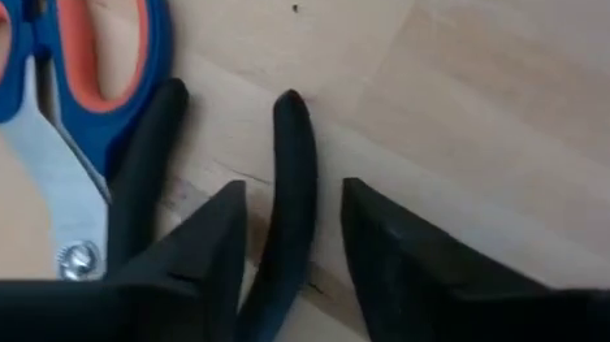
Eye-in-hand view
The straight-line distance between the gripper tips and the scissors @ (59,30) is 3 in.
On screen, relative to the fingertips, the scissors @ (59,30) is higher.
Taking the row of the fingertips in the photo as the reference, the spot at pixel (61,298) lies below it.
